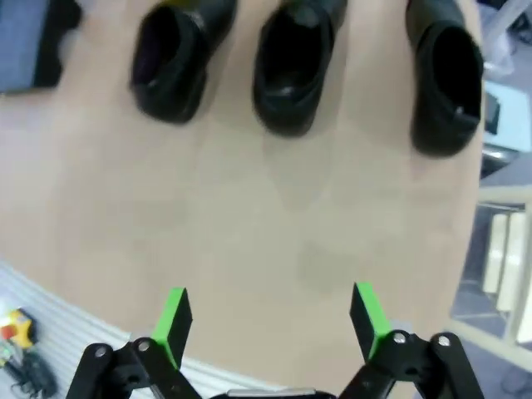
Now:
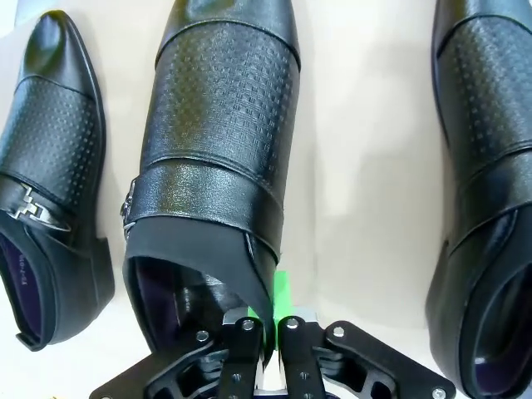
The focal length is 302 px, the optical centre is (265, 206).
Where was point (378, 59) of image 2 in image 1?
[380, 14]
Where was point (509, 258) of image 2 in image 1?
[432, 36]
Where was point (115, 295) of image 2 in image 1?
[191, 120]
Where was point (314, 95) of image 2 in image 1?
[350, 22]
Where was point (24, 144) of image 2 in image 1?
out of view
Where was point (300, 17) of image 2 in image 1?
out of view
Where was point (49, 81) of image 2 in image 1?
out of view
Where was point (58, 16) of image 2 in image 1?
out of view
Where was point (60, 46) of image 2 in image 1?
out of view
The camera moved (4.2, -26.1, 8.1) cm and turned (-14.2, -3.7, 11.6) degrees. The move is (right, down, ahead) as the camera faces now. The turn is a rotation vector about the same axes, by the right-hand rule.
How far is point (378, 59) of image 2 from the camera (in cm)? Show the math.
In image 1: (380, 14)
Lens distortion: too large to triangulate
Depth by eye ≈ 15.5 cm
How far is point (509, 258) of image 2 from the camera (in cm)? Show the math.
In image 1: (432, 36)
Lens distortion: too large to triangulate
Depth by eye ≈ 8.4 cm
